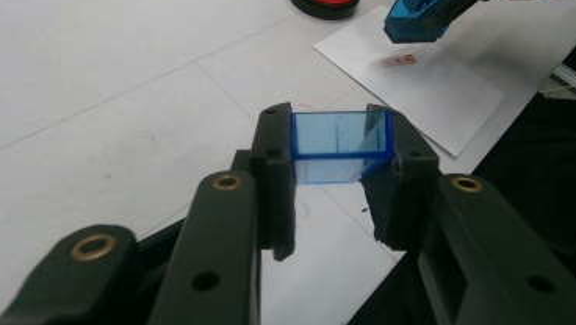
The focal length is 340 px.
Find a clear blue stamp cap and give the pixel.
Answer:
(338,144)

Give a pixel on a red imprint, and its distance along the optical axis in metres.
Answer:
(398, 58), 0.297 metres

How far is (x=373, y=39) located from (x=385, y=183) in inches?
9.63

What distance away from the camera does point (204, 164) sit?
21.3cm

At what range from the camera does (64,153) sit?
7.94 inches

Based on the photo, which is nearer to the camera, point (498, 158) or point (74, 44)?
point (74, 44)

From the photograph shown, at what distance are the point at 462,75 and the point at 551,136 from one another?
97 mm

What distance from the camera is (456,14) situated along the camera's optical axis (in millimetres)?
247

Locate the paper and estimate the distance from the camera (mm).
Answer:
(434, 96), 279 mm

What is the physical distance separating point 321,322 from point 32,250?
0.490 feet

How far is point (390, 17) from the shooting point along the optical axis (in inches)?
10.25

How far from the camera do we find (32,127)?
20.7 centimetres

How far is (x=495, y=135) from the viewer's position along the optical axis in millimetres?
269

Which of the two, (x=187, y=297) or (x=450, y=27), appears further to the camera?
(x=450, y=27)

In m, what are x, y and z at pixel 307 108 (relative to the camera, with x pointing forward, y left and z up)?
(0.251, -0.015, 0.040)

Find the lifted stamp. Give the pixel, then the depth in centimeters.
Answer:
[421, 10], 25.0 centimeters

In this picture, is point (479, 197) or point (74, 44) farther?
point (74, 44)

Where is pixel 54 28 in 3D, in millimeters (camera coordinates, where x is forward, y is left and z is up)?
(249, 166, 95)

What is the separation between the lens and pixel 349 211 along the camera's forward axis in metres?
0.213

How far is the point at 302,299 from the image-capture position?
18.1 centimetres

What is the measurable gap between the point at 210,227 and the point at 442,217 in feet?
0.167
